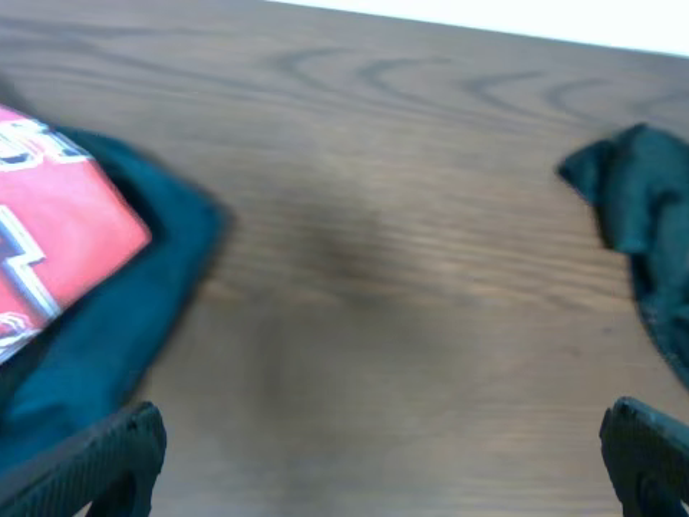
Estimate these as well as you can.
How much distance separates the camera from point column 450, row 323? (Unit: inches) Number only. 14.1
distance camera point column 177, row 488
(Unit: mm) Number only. 292
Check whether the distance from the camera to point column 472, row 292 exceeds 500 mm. No
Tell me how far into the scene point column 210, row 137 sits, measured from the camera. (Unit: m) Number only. 0.421
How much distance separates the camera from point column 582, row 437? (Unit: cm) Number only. 32.4
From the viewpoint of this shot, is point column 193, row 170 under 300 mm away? No
